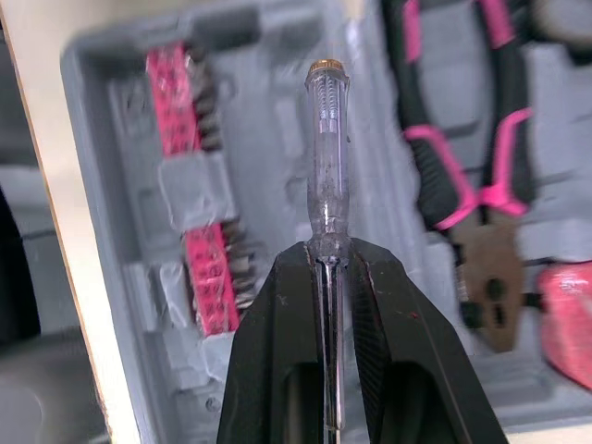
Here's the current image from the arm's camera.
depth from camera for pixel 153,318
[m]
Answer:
Approx. 0.158 m.
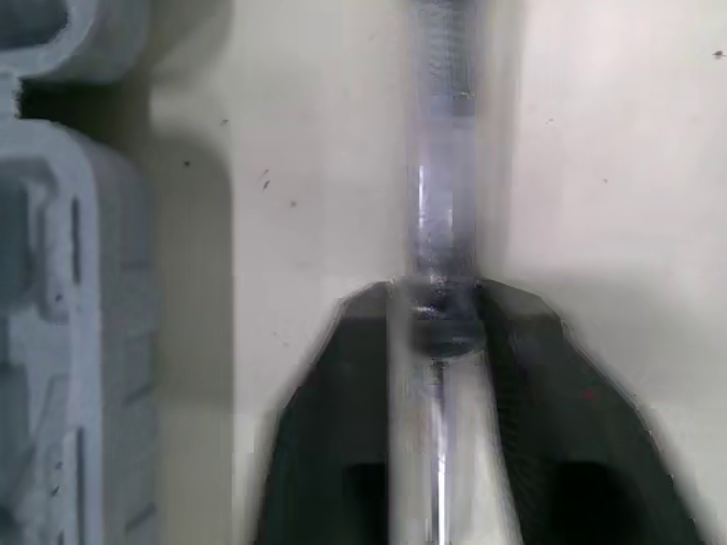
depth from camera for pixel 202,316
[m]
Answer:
Approx. 0.108 m.
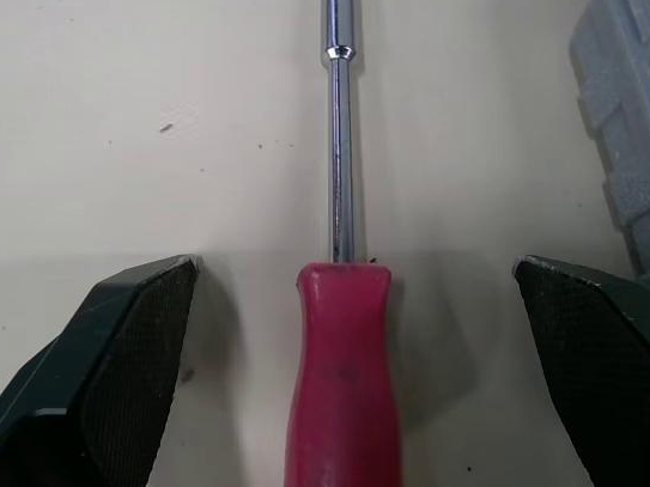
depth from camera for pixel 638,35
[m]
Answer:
Approx. 0.105 m.
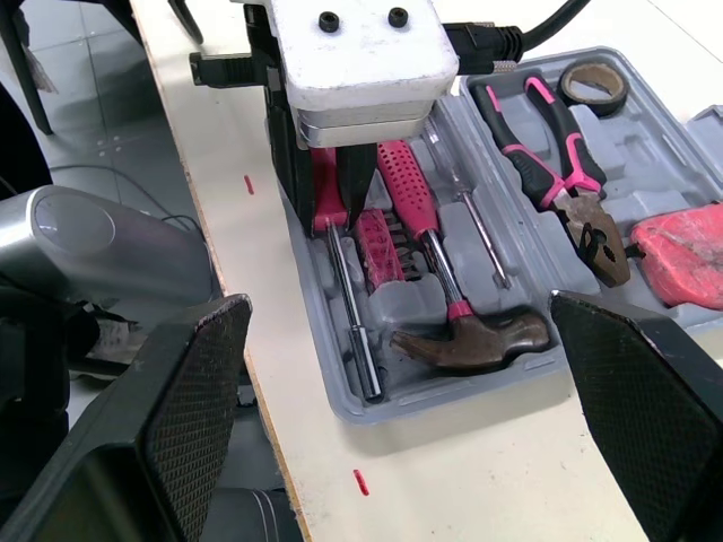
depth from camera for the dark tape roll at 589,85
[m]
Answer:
Approx. 0.290 m.
